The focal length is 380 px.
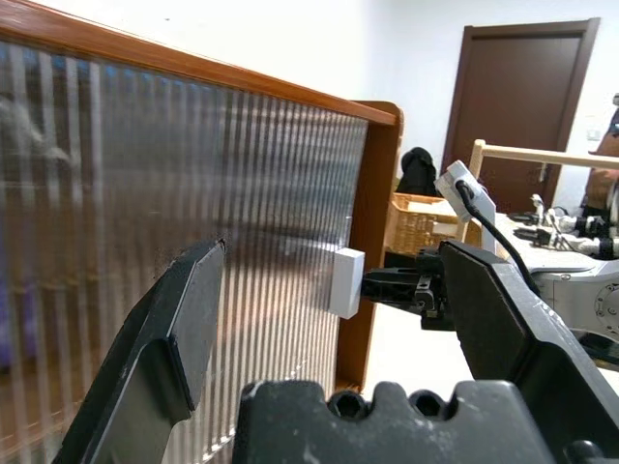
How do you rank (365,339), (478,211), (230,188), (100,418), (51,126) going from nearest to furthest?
(100,418) → (51,126) → (230,188) → (478,211) → (365,339)

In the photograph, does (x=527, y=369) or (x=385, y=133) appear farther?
(x=385, y=133)

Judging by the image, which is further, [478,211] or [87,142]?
[478,211]

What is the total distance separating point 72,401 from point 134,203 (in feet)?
0.314

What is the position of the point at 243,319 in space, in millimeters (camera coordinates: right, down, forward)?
(-45, 60, 263)

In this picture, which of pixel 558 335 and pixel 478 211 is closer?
pixel 558 335

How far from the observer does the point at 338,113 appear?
1.004 feet

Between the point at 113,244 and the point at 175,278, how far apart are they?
115 mm

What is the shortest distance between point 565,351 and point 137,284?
18.2 centimetres

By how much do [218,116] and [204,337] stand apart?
0.506 feet

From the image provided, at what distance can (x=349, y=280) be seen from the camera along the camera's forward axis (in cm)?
34.8

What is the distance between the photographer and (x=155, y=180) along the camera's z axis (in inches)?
7.43

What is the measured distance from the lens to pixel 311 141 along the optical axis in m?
0.287

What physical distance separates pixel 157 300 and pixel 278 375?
25.8cm

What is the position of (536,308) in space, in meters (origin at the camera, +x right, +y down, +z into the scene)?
(0.045, 0.015, 0.075)

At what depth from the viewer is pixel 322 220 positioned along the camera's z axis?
0.321 meters

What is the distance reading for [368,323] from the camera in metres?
0.413

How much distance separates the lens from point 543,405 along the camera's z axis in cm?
7.0

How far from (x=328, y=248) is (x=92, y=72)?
0.226 meters

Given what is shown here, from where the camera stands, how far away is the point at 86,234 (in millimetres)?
167

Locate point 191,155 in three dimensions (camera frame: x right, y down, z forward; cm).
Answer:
(-6.3, -4.1, 20.3)

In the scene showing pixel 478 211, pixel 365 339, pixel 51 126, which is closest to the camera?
pixel 51 126

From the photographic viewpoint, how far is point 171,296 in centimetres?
7.7
